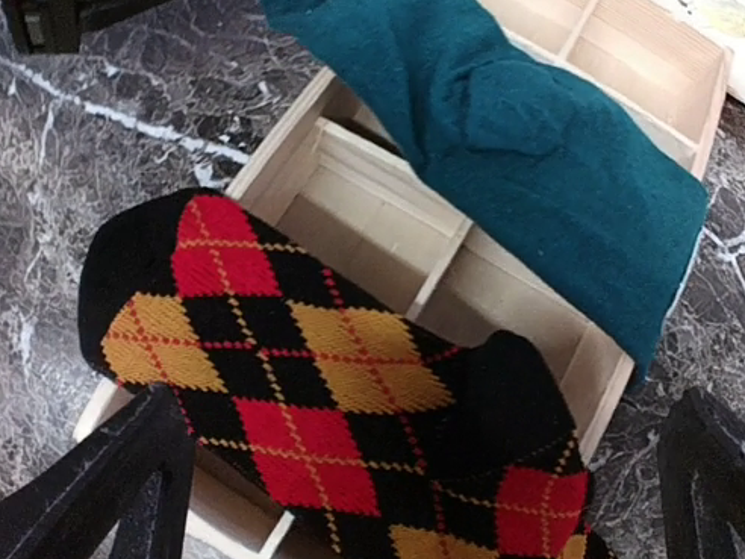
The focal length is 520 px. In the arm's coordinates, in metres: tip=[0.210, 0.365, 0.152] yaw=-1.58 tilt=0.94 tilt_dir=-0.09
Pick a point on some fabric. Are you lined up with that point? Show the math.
Fabric: pixel (421, 452)
Spot straight below the gripper: (394, 419)
Offset right in the image: about 0.008 m
Offset up in the image: about -0.010 m
Image right, in the arm's axes = (cos(yaw), sin(yaw)) = (cos(-1.58), sin(-1.58)) = (-0.009, -1.000)
Image up, in the arm's axes = (-sin(yaw), cos(yaw)) = (1.000, -0.009)
Move = offset right * image right + offset up * image up = 0.008 * (-0.009, -1.000) + (-0.010) * (1.000, -0.009) = (-0.010, -0.008) m
Goal = tip + move = (0.210, 0.365) + (-0.010, -0.008) = (0.200, 0.357) m
Distance to move = sqrt((-0.010)^2 + (-0.008)^2) = 0.013 m
Lined up (within 0.02 m)? 0.013 < 0.02, so yes
